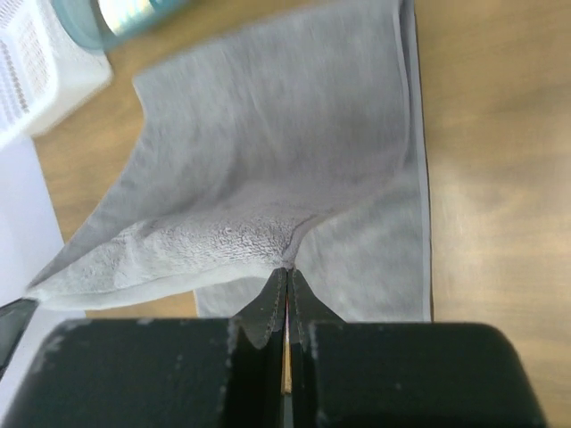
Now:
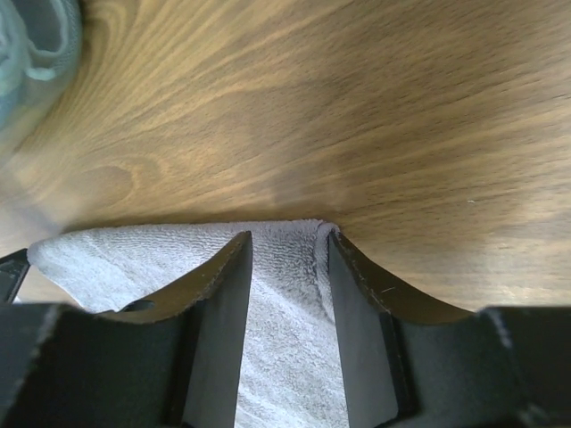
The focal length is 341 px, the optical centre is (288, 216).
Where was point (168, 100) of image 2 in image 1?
out of view
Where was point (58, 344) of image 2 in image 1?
on the gripper
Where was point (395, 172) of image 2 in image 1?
out of view
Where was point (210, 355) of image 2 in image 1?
on the gripper
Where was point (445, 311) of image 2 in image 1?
on the gripper
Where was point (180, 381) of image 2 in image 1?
on the gripper
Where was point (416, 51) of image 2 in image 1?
out of view
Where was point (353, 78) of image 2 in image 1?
out of view
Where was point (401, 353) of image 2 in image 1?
on the gripper
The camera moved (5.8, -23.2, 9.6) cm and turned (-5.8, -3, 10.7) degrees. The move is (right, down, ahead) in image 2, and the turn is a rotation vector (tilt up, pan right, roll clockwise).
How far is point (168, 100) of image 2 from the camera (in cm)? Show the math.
Match in image 1: out of view, so can't triangulate
Depth by eye ≈ 16.8 cm
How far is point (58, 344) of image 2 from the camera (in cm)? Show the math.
Match in image 1: it moves with the camera, so can't triangulate
Depth by eye ≈ 3.4 cm
